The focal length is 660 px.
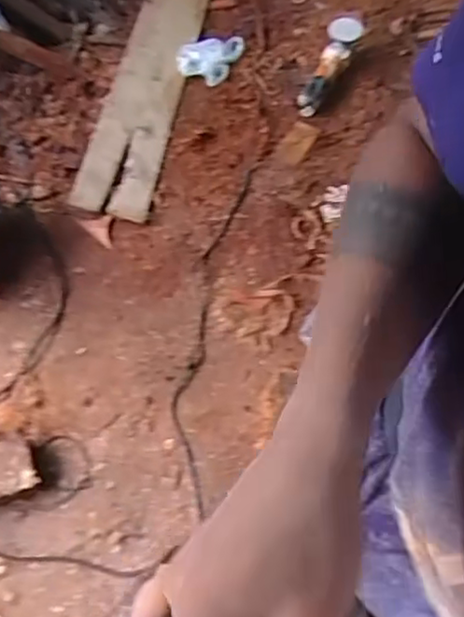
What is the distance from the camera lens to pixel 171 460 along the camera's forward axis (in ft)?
4.534

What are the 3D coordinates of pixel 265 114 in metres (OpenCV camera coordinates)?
(0.092, -0.532, 1.773)

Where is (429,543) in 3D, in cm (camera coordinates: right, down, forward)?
(11.7, 13.8, 40.3)

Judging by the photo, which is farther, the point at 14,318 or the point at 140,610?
the point at 14,318

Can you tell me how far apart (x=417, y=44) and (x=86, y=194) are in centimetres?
110.4

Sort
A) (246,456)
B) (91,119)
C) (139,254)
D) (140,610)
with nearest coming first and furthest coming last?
(140,610), (246,456), (139,254), (91,119)

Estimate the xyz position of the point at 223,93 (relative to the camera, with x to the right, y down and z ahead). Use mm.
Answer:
(-23, -595, 1788)

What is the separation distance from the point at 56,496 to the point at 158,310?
1.443ft

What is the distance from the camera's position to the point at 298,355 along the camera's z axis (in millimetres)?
1455

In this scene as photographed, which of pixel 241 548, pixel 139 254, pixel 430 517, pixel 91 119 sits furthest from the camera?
pixel 91 119

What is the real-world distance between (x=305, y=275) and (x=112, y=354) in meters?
0.481

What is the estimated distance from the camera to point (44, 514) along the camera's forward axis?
133.6 cm

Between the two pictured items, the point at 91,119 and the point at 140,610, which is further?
the point at 91,119

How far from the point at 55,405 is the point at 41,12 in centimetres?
118.6

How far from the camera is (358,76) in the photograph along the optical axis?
1816 mm

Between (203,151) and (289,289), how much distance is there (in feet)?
1.457

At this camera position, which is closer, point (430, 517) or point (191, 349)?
point (430, 517)

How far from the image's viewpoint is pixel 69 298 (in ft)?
5.028

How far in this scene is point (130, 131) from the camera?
66.52 inches

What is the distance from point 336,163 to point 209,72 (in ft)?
1.494

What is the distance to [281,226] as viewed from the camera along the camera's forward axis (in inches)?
63.47

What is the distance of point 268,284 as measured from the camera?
1534 millimetres

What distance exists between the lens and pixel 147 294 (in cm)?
150.7
